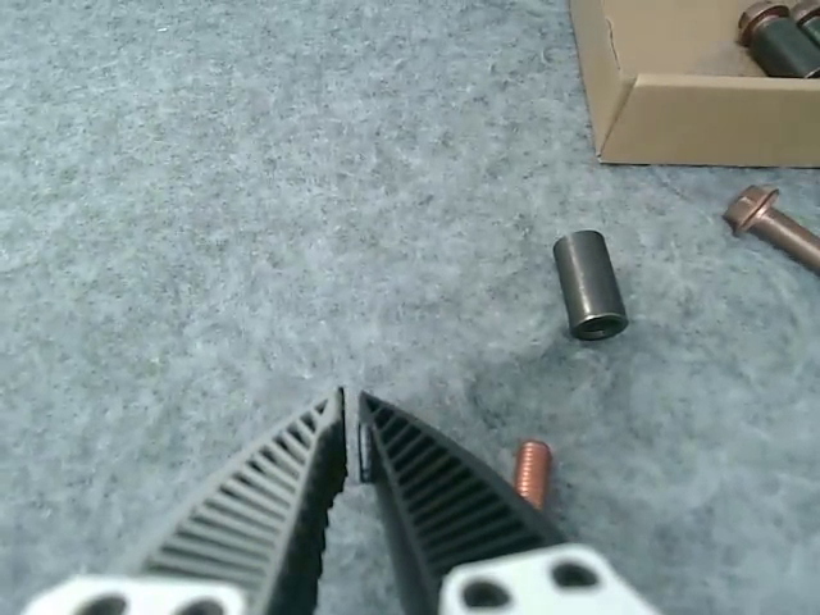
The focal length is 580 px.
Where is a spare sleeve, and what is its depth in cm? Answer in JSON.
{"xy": [588, 285], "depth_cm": 17.4}
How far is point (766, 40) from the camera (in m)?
0.218
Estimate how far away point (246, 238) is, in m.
0.186
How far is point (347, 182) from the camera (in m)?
0.196
